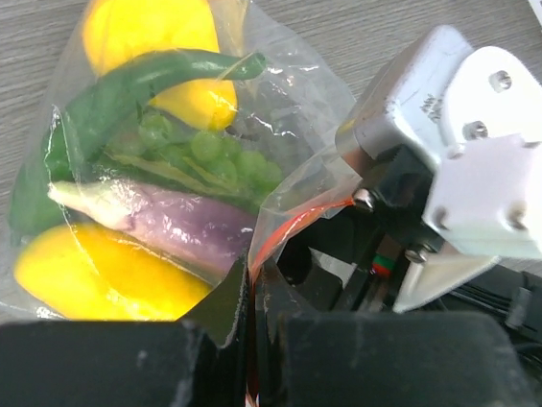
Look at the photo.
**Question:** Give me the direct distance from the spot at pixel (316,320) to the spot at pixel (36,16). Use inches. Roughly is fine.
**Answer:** Around 11 inches.

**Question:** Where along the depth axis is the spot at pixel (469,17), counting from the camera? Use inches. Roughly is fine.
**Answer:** Around 12 inches.

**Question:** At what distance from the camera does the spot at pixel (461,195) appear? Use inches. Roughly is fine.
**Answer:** Around 4 inches.

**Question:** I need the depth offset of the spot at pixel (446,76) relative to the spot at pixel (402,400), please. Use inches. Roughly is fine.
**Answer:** Around 3 inches.

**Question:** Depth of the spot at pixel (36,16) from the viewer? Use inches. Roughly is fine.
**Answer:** Around 9 inches.

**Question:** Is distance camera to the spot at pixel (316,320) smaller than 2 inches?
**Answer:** Yes.

